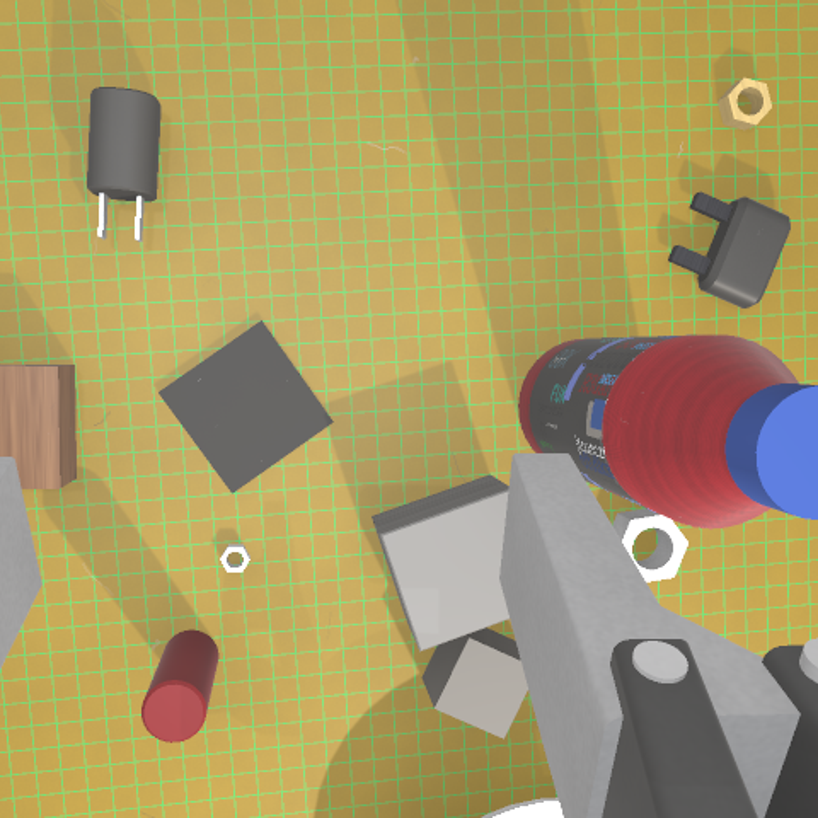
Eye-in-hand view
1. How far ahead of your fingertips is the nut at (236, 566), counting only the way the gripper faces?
About 16.3 cm.
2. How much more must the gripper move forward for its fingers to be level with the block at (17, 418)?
16.4 cm forward.
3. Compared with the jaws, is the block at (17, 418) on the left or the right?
The block at (17, 418)? left.
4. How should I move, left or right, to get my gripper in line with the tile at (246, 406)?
It's left for the tile at (246, 406).
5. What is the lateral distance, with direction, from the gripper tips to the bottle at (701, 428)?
That's 9.8 cm right.
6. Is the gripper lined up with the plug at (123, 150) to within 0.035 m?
No
